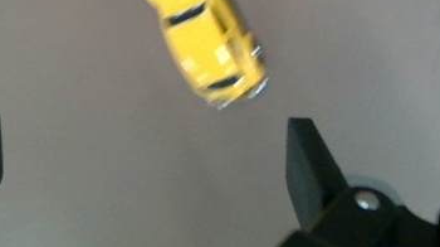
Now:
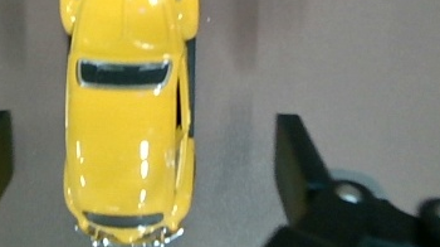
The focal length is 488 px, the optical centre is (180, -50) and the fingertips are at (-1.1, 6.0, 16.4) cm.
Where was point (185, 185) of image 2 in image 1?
[248, 58]
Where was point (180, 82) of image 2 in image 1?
[216, 8]
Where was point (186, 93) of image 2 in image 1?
[226, 11]
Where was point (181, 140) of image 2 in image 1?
[232, 36]
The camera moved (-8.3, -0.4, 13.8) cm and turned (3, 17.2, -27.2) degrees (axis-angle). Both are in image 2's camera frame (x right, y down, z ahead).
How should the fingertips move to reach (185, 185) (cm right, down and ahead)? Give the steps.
Match in image 1: (248, 58)
Lens distortion: small
Corrected for the turn = (248, 58) rotated by (-3, -17.2, 27.2) degrees = (40, 72)
Disparity in x = 40 − 185 = -145 px
Pixels from centre = 40 − 180 = -140 px
Depth = (focal length × move right − pixels from centre × move ahead) ÷ disparity = (488 × (-8.3) − (-140) × 13.8) ÷ (-145) = (-4050.4 − (-1932)) ÷ (-145) = -2118.4 ÷ (-145) = 14.6 cm
Right of the camera = (x − centre x) × depth ÷ focal length = (185 − 180) × 14.6 ÷ 488 = 0.1 cm
Down from the camera = (y − centre y) × depth ÷ focal length = (185 − (-50)) × 14.6 ÷ 488 = 7.0 cm
Offset = (right, down, depth) − fingertips = (0.1, 7.0, 14.6) − (-1.1, 6.0, 16.4) = (1.2, 1.0, -1.8) cm
Between the fingers? yes
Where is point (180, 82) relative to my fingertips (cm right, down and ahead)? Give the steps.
Match in image 1: (216, 8)
Lens distortion: small
Corrected for the turn = (216, 8) rotated by (-3, -17.2, 27.2) degrees = (34, 11)
Disparity in x = 34 − 180 = -146 px
Pixels from centre = 34 − 180 = -146 px
Depth = (focal length × move right − pixels from centre × move ahead) ÷ disparity = (488 × (-8.3) − (-146) × 13.8) ÷ (-146) = (-4050.4 − (-2014.8)) ÷ (-146) = -2035.6 ÷ (-146) = 13.9 cm
Right of the camera = (x − centre x) × depth ÷ focal length = (180 − 180) × 13.9 ÷ 488 = 0.0 cm
Down from the camera = (y − centre y) × depth ÷ focal length = (82 − (-50)) × 13.9 ÷ 488 = 3.8 cm
Offset = (right, down, depth) − fingertips = (0.0, 3.8, 13.9) − (-1.1, 6.0, 16.4) = (1.1, -2.2, -2.5) cm
Between the fingers? no
